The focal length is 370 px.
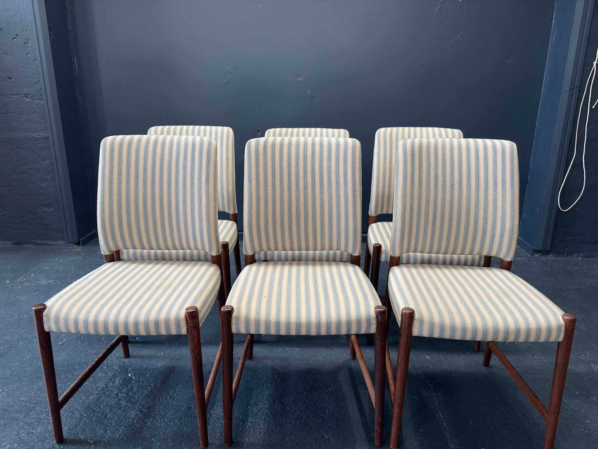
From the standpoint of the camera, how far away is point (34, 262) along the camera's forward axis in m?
2.55

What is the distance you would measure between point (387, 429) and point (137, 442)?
82 centimetres

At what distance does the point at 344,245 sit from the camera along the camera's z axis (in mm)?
1433

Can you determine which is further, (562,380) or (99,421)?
(99,421)

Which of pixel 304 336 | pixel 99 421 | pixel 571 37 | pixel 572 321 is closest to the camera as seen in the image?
pixel 572 321

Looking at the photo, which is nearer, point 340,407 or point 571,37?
point 340,407

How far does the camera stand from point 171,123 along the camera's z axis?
9.45 ft

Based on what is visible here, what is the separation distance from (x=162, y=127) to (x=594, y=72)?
8.91 ft

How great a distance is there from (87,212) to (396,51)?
274 cm

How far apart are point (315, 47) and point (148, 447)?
2.60 meters

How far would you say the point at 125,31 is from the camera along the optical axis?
2725 mm

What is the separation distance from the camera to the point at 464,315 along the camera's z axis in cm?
107

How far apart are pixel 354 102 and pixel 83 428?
252cm

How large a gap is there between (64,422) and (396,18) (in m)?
2.96

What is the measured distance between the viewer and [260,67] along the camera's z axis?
2.75 m

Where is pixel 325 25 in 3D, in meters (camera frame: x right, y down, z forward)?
(0.19, -1.44, 2.66)

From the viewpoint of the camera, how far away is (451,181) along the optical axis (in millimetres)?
1359

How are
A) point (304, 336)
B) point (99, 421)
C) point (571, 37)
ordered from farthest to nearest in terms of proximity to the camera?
point (571, 37) > point (304, 336) > point (99, 421)

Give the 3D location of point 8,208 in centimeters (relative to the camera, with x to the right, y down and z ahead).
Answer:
(-225, -12, 284)

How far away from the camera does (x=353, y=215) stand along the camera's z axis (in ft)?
4.60

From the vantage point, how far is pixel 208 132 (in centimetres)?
203

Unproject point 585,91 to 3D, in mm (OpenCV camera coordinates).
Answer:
(1868, -867, 2391)

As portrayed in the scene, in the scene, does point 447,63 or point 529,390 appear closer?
point 529,390
